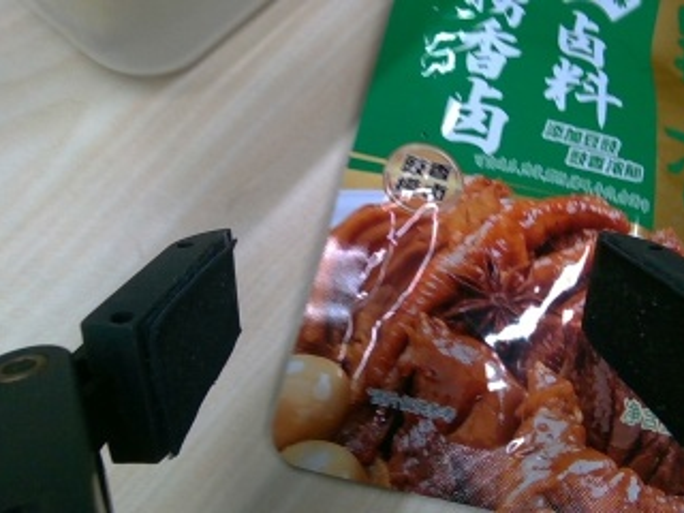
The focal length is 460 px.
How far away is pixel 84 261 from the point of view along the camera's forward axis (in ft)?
0.459

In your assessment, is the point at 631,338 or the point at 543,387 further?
the point at 543,387

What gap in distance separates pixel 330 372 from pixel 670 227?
123mm

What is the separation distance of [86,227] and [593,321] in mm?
139

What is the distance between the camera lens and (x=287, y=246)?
0.478ft

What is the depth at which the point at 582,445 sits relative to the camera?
0.130 meters

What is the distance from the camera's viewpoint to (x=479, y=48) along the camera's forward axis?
0.524ft

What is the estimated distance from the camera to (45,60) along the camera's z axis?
0.155 metres

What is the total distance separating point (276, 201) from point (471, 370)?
0.258ft

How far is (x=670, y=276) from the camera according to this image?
0.075 m

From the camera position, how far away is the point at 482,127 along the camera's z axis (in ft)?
0.503

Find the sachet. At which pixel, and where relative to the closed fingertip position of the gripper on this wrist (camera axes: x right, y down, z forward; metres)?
(524,257), offset (0.037, -0.006, 0.028)

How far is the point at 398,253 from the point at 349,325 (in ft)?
0.088

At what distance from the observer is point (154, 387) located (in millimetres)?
72

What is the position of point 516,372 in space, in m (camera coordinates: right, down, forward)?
(0.051, 0.034, 0.131)

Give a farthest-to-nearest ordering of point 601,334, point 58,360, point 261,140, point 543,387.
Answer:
point 261,140, point 543,387, point 601,334, point 58,360

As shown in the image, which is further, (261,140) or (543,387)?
(261,140)

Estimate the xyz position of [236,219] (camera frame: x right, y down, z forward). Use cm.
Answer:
(-3.2, -1.2, 14.7)
